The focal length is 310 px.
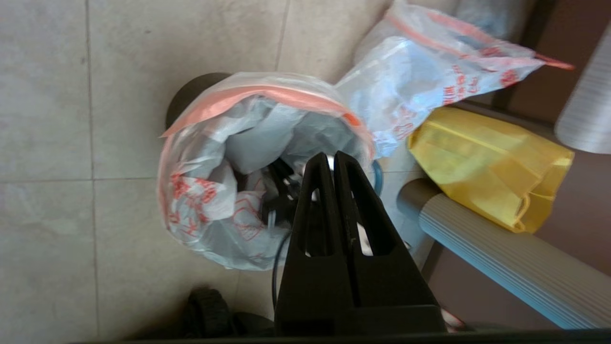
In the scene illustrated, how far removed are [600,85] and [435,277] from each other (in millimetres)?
971

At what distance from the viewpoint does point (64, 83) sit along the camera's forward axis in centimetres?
45.3

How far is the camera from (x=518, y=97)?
3.217 ft

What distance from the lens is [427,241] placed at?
1.25 metres

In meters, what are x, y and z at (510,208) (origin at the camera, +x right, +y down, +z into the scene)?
(0.462, 0.071, 0.681)

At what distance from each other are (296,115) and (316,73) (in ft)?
1.14

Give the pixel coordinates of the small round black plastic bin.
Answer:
(191, 93)

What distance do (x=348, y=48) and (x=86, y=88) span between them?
1.591 ft

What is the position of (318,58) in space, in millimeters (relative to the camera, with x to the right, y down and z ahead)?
(30, -243, 634)

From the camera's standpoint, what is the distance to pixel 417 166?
36.32 inches

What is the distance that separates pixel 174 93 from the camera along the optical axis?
1.731 ft

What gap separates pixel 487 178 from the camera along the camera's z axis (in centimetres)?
74.1

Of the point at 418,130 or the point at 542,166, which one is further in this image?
the point at 418,130

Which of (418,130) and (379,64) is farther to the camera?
(418,130)

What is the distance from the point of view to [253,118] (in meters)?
0.32

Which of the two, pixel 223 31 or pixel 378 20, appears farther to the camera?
pixel 378 20

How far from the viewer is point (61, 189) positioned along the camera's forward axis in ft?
1.66

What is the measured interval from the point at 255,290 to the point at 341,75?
0.59 m
